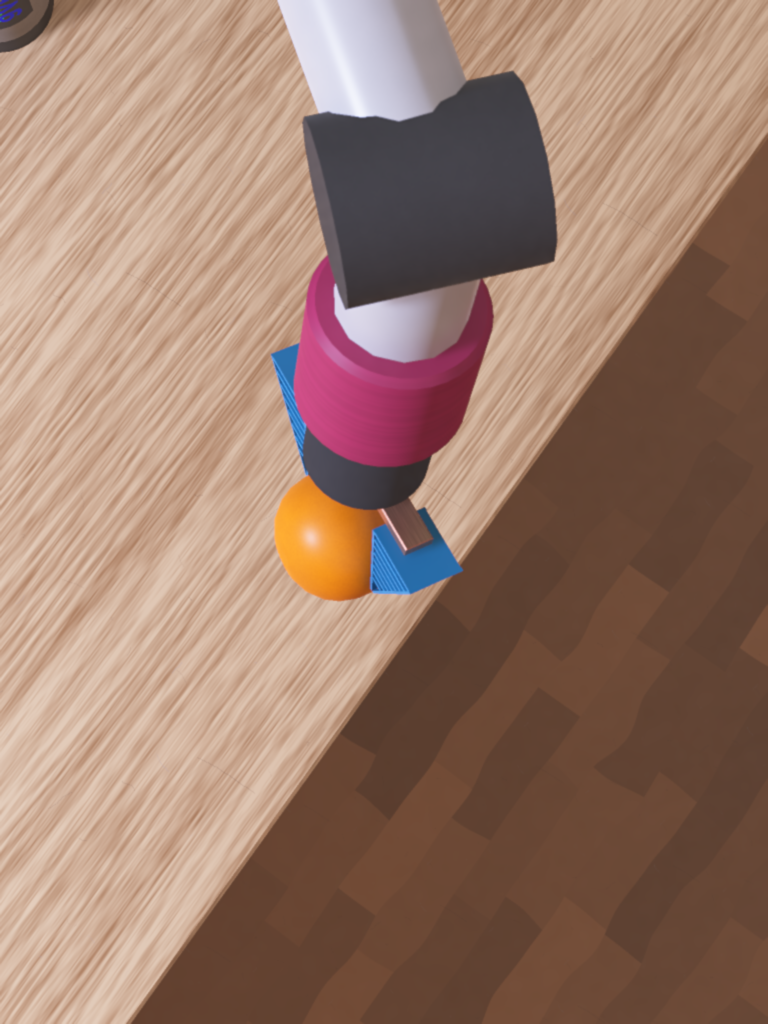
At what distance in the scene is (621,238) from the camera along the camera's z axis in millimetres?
1022

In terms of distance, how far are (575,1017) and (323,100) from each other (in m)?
1.420

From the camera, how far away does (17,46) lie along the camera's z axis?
3.342ft

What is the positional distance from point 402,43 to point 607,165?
18.01 inches

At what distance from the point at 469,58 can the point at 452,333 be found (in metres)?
0.420

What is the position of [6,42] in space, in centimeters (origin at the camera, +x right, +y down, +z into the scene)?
(-21.4, -26.6, 100.9)

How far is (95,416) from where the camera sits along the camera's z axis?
0.997 meters

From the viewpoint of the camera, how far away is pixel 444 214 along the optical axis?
1.918ft

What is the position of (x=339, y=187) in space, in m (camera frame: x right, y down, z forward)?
(-0.014, -0.106, 0.580)

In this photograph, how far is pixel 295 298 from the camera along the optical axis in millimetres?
1010

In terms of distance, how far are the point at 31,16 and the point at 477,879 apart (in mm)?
1123

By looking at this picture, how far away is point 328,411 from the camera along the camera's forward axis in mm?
696

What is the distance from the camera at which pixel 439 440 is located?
2.342 feet

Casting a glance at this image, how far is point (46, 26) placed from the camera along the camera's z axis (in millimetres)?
1025

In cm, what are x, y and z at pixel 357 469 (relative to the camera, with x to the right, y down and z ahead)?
(-1.1, -1.8, 73.9)

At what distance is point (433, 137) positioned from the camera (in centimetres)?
58.3

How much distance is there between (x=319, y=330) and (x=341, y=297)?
0.044 meters

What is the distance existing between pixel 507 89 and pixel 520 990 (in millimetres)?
1406
